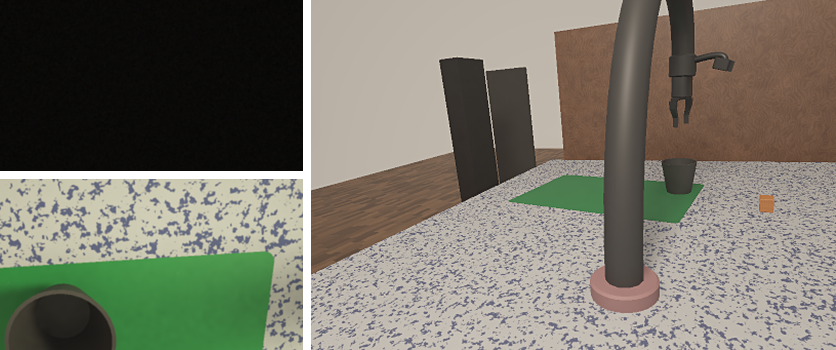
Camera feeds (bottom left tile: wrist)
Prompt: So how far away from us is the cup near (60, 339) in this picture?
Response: I'd say 27.2 cm.

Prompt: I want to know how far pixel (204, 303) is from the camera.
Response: 31.3 cm, roughly.

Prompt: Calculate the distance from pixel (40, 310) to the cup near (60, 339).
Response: They're about 3.6 cm apart.

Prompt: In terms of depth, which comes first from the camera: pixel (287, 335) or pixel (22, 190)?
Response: It's pixel (22, 190).

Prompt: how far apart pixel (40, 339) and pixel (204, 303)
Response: Just about 16.7 cm.

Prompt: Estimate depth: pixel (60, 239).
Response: Depth: 26.5 cm.

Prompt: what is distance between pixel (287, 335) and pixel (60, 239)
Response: ~25.7 cm

